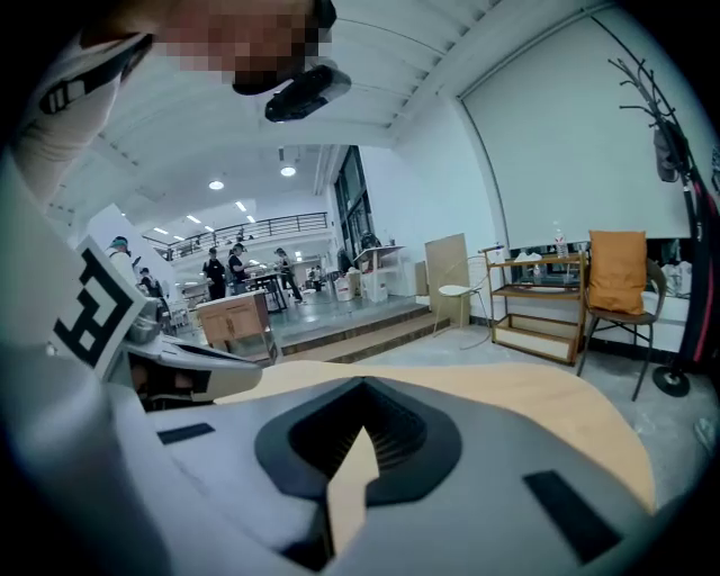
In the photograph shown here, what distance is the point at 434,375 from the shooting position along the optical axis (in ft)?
1.280

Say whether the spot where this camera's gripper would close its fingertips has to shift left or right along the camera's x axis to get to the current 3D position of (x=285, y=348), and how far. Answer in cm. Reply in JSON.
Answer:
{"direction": "left", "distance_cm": 73.7}

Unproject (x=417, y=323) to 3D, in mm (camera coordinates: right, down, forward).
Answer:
(587, 325, 1759)

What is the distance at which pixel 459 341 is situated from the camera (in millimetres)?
1361

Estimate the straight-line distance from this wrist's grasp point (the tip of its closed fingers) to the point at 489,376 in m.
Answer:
0.402

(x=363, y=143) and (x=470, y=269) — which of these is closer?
(x=470, y=269)

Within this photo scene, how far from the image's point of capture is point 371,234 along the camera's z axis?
2.678 metres

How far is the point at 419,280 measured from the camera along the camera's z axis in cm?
228.4

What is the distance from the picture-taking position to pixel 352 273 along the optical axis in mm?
3165

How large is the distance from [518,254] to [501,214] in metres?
0.409

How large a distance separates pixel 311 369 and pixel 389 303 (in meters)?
1.784

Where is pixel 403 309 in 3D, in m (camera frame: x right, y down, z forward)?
(0.493, 0.206, 2.048)

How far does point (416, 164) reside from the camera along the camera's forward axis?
6.057ft

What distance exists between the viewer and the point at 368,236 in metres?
2.704

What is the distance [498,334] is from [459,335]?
394mm

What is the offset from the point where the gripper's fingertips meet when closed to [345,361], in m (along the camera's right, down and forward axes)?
(-0.136, 0.518, 1.247)

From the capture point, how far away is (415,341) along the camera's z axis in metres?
1.559

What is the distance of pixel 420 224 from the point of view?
82.76 inches

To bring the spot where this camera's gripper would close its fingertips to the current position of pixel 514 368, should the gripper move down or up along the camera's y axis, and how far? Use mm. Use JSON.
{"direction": "down", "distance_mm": 131}

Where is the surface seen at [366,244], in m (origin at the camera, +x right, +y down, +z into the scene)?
(0.052, -0.814, 2.785)

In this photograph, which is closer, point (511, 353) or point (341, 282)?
point (511, 353)

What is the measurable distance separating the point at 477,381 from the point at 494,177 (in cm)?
186.9

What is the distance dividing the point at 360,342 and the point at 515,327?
1.400 metres

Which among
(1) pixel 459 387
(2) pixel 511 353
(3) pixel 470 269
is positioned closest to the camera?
(1) pixel 459 387

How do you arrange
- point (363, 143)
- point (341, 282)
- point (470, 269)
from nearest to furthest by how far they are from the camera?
point (470, 269) < point (363, 143) < point (341, 282)

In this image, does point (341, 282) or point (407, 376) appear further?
point (341, 282)

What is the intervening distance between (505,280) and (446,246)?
756mm
